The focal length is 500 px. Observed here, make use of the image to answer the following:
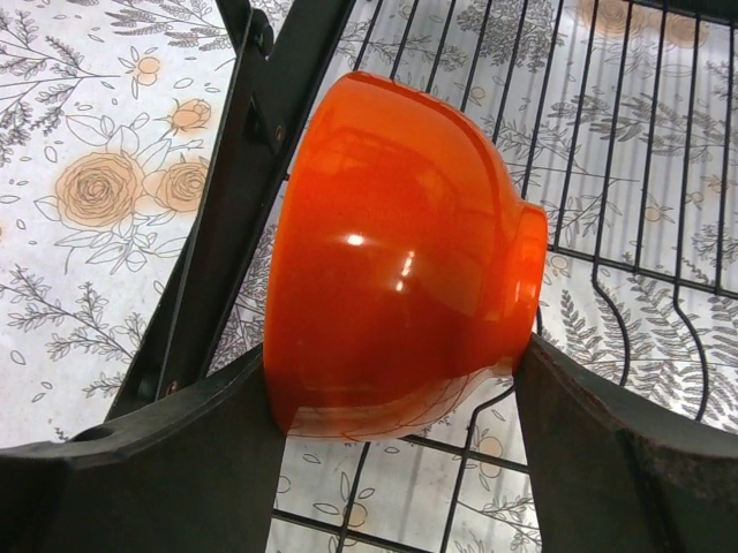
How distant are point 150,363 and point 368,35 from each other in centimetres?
20.5

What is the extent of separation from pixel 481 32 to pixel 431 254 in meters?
0.213

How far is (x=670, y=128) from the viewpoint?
25.0 centimetres

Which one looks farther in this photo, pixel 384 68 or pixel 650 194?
pixel 384 68

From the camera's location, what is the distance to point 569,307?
221 millimetres

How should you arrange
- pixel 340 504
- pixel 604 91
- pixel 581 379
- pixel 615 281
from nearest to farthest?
pixel 581 379, pixel 340 504, pixel 615 281, pixel 604 91

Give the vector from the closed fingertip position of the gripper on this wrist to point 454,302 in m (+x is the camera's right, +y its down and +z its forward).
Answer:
(0.009, -0.014, -0.040)

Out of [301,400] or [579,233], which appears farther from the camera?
[579,233]

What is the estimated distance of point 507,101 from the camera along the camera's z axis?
0.838 ft

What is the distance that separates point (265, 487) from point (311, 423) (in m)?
0.018

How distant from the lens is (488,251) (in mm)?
114

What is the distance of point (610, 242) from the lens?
23.1 centimetres

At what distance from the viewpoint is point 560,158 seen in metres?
0.245

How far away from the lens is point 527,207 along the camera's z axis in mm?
129

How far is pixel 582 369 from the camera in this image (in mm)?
106

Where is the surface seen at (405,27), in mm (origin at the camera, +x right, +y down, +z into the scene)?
(20, -136, 271)

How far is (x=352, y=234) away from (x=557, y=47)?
0.228 m

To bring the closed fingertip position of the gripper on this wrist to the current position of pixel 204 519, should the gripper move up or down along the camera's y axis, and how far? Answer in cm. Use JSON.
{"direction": "down", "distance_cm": 2.0}

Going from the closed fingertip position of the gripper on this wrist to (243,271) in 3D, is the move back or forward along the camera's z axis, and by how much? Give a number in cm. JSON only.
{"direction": "forward", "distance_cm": 5.2}

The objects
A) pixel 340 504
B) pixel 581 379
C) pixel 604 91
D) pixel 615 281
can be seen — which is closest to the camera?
pixel 581 379

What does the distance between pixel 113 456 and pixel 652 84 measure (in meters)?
0.298

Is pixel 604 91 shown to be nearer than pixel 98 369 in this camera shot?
No

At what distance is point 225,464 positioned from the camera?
0.306 feet

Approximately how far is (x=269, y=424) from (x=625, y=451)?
79 millimetres

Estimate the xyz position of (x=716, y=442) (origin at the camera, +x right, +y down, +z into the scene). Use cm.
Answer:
(4.7, 2.3, 6.4)

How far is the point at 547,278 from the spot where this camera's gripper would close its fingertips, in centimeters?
10.7

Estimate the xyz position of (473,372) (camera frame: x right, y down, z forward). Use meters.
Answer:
(0.025, 0.023, 0.118)
